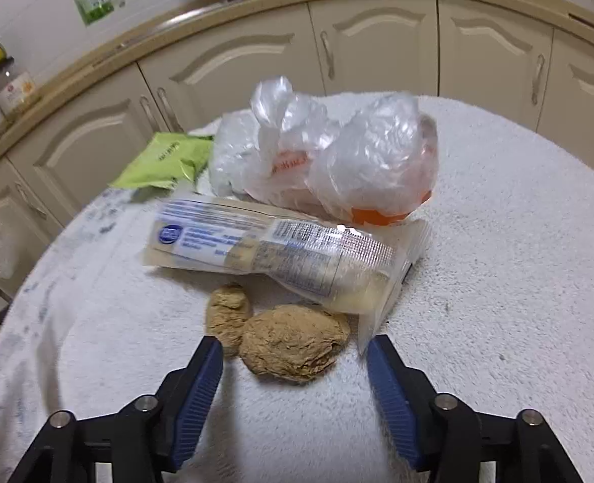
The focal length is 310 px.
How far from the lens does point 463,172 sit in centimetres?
17.7

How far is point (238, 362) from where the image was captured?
5.05 inches

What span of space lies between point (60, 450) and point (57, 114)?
79.2 cm

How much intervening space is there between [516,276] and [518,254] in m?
0.01

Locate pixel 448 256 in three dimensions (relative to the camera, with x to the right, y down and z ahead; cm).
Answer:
(7.5, 0.7, 14.2)

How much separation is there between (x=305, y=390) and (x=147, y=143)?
0.77 metres

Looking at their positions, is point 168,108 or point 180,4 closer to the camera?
point 168,108

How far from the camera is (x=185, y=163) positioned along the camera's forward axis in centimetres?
21.6

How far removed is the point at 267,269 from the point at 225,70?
2.297ft

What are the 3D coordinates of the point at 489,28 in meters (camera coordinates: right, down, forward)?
(0.503, -0.566, 0.551)

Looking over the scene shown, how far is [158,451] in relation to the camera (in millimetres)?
57

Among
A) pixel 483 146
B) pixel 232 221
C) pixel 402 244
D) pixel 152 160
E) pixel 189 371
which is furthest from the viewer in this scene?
pixel 152 160

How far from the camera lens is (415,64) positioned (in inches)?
31.51

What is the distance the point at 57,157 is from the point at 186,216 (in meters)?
0.74

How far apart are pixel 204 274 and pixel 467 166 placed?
178mm

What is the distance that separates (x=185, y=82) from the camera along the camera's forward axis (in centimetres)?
63.7

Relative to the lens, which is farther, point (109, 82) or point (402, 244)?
point (109, 82)

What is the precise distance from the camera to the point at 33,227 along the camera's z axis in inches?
26.28

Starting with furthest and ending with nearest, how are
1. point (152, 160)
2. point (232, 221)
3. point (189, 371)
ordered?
point (152, 160), point (232, 221), point (189, 371)

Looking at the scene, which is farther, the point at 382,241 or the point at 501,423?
the point at 382,241

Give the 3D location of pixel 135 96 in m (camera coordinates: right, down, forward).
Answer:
(-0.377, -0.350, 0.605)

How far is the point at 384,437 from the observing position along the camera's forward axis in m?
0.10

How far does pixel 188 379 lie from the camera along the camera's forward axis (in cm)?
8.4
